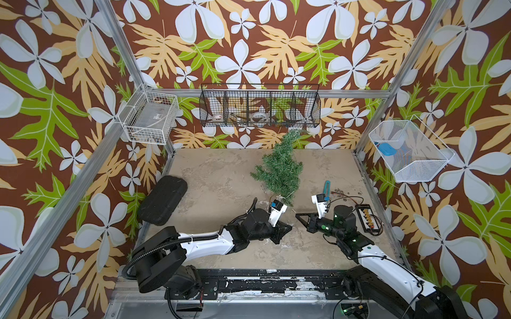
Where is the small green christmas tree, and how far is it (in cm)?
(280, 171), 79.0 cm
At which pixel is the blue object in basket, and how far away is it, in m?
(387, 149), 0.874 m
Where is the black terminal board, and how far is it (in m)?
(367, 218), 0.928 m
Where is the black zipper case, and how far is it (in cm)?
(165, 194), 95.6 cm
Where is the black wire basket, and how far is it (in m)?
(254, 105), 0.987 m
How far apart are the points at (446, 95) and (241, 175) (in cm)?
91.0
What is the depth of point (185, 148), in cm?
125.9
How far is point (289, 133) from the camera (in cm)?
72.8
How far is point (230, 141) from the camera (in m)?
1.228
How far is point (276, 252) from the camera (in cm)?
85.2
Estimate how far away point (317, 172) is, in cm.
113.4
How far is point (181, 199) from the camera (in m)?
1.013
